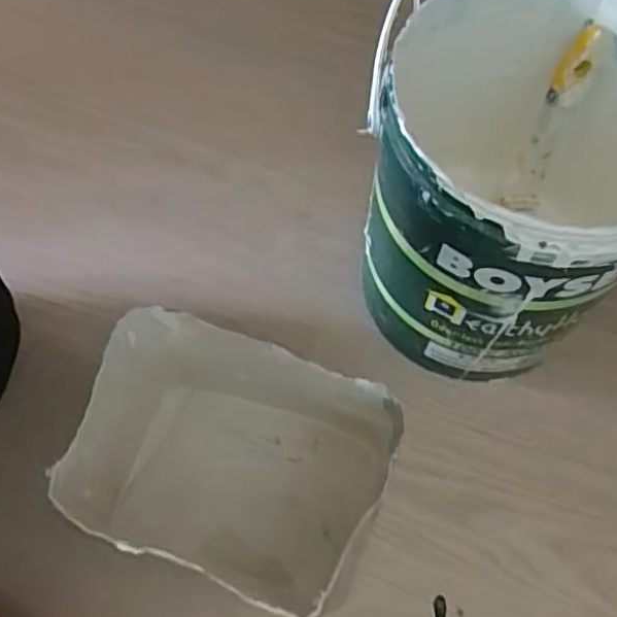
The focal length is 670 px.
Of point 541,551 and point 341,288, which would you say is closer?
point 541,551

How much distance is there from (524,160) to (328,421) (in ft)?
0.706

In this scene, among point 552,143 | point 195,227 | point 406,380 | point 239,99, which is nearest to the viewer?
point 552,143

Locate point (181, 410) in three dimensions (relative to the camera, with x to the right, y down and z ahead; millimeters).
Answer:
(-85, 67, 453)

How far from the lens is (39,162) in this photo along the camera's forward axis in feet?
1.857

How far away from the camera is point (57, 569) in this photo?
0.432 meters

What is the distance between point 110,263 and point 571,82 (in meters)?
0.352

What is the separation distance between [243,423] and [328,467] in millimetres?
62

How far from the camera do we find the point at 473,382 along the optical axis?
47.1 cm

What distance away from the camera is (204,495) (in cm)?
44.2

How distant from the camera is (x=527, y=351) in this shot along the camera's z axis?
0.418 meters

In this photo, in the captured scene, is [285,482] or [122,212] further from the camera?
[122,212]

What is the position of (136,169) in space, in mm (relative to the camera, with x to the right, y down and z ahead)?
(-147, -120, 563)

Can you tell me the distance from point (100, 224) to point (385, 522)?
1.041 feet

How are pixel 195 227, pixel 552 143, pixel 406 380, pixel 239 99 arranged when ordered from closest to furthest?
pixel 552 143, pixel 406 380, pixel 195 227, pixel 239 99

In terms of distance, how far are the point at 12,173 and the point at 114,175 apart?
0.086 m

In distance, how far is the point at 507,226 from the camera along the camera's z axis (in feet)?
0.955

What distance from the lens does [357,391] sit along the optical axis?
0.354 meters

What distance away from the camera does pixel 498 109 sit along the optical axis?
0.443 m

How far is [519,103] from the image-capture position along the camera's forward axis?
1.427ft

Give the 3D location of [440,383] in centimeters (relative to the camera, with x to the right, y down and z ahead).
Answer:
(9.2, 5.2, 47.1)

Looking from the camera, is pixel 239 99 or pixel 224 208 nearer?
pixel 224 208

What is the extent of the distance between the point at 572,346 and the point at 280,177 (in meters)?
0.262
